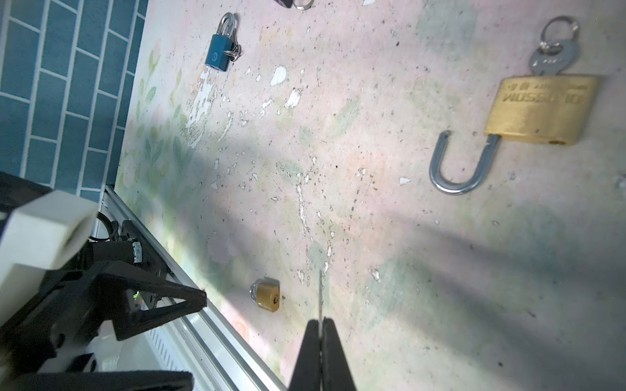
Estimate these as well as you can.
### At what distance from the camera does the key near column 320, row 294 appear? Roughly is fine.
The depth is 7 inches.

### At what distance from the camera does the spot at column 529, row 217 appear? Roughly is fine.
The depth is 4 inches.

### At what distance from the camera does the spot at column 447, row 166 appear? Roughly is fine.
The depth is 5 inches.

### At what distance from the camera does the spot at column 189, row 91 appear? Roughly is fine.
The depth is 13 inches.

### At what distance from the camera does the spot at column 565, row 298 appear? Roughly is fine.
The depth is 4 inches.

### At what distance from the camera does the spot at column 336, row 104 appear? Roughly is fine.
The depth is 7 inches.

